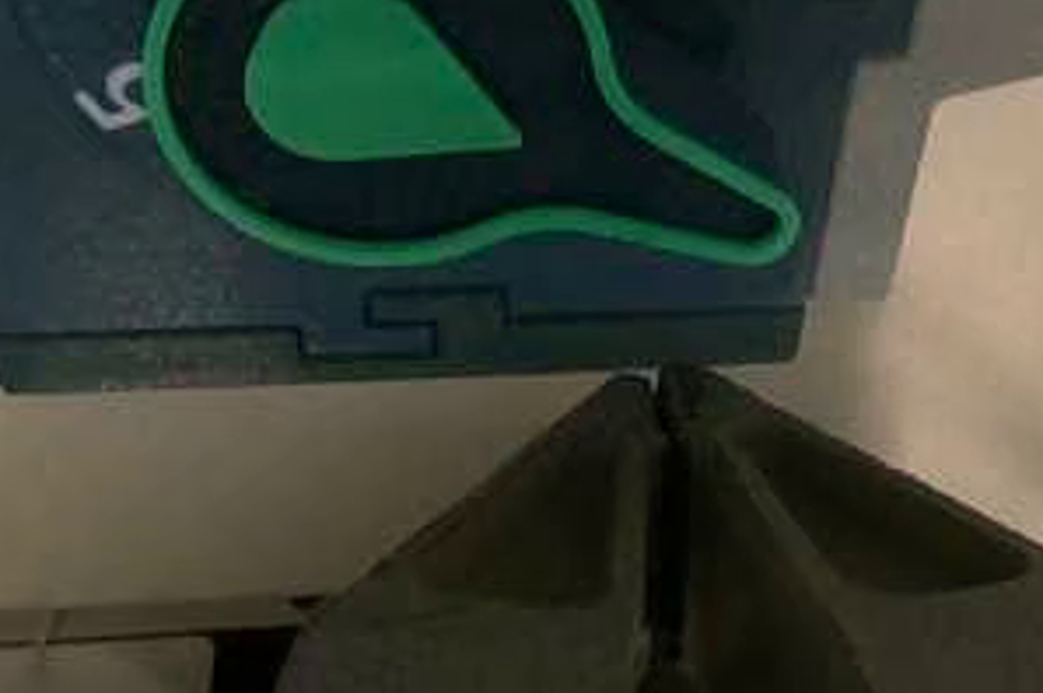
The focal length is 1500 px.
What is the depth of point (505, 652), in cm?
8.1
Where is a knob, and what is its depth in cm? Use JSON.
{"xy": [372, 71], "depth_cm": 13.0}
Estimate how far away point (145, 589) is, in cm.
35.1
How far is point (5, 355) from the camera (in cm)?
17.7
